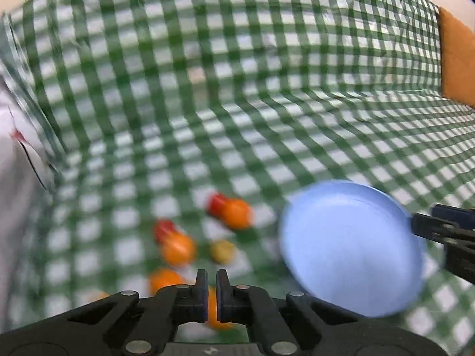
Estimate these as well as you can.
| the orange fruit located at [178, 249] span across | 4 cm |
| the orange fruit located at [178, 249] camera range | 28 cm |
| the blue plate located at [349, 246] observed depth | 28 cm |
